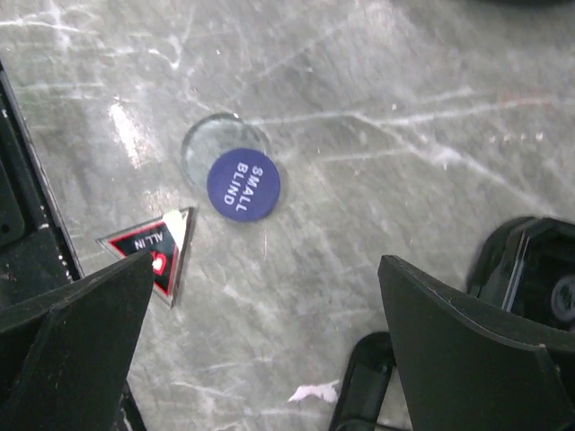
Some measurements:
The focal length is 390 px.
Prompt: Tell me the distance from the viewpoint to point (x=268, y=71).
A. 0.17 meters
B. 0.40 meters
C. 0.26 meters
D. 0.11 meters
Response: C. 0.26 meters

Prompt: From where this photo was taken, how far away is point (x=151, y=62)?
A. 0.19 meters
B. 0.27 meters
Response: B. 0.27 meters

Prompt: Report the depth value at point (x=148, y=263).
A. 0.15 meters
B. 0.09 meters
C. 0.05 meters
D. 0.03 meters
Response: A. 0.15 meters

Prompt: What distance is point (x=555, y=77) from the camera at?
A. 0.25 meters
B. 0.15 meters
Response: A. 0.25 meters

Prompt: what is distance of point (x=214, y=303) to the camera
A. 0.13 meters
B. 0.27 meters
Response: B. 0.27 meters

